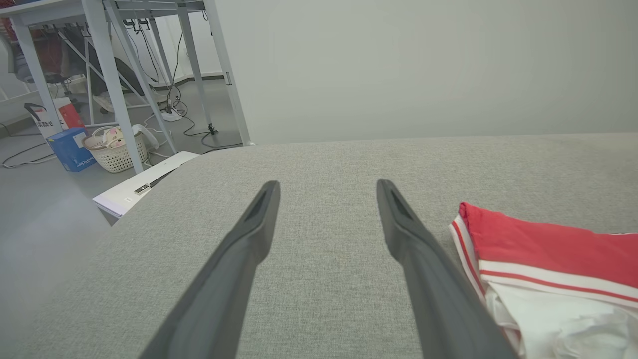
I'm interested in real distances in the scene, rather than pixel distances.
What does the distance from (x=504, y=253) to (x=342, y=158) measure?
0.228 meters

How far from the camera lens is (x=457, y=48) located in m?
0.501

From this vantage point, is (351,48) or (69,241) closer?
(351,48)

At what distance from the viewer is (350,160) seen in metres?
0.357

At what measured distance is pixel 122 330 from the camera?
0.184 metres

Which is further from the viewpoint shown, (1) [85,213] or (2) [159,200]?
(1) [85,213]

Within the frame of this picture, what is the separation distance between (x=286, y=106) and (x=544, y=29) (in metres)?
0.572

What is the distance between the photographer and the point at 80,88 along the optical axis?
1.686 m

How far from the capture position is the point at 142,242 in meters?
0.266

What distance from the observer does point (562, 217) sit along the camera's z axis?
0.227m

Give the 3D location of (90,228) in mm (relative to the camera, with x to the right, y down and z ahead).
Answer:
(-783, 199, 807)

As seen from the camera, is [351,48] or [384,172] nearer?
[384,172]

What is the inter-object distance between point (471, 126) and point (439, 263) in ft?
2.084

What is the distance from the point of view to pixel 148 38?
1.857 metres

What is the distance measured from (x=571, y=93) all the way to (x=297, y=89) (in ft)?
2.049

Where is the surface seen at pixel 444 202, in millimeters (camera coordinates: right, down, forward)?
(138, 34, 262)

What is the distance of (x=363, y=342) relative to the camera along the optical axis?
16.4 cm

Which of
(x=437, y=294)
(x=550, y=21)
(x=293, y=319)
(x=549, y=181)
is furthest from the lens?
(x=550, y=21)

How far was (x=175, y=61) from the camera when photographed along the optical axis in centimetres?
219.8

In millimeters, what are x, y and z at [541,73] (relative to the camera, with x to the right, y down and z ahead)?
(481, -211, 499)

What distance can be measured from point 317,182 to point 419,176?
5.12 inches

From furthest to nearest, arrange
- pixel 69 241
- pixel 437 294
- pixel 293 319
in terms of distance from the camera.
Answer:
pixel 69 241 > pixel 293 319 > pixel 437 294

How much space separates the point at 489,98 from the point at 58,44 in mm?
2410
